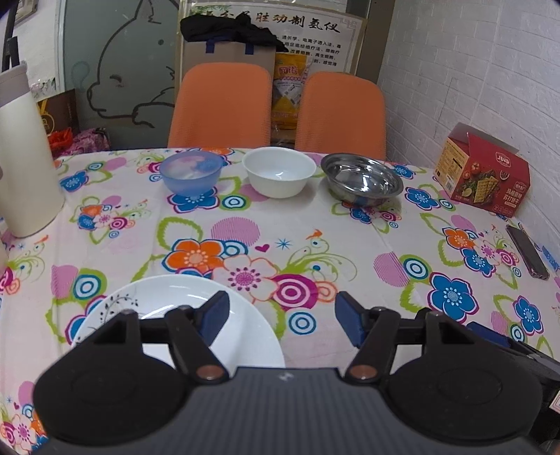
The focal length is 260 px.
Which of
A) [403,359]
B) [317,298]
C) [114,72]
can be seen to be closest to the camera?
[403,359]

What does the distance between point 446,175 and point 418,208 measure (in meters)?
0.173

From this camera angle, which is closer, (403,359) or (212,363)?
(212,363)

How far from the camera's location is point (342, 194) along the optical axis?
1.324 ft

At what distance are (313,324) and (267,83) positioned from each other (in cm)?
83.4

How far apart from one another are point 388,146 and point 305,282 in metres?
1.138

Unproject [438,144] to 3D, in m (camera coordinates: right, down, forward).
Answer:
(0.561, -0.336, 0.831)

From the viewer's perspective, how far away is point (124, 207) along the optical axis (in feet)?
1.120

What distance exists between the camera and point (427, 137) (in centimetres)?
89.0

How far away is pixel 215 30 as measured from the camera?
0.857 m

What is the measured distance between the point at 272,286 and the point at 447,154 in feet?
1.720

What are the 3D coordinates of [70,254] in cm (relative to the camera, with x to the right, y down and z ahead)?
(-29.1, 2.8, 25.4)

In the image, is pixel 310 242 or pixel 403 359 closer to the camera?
pixel 403 359

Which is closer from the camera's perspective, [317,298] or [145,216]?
[317,298]

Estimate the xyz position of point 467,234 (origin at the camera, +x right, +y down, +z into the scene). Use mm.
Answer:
(336, 2, 410)

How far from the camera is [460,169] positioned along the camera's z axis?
0.466 meters

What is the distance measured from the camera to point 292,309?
0.853ft

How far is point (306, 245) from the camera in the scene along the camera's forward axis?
1.095 ft

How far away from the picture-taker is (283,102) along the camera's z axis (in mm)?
1162

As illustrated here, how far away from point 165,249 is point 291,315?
0.560ft

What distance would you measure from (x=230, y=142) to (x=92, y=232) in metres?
0.670

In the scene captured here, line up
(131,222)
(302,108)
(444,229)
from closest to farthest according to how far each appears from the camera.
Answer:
(131,222), (444,229), (302,108)

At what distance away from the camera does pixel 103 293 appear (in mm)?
230
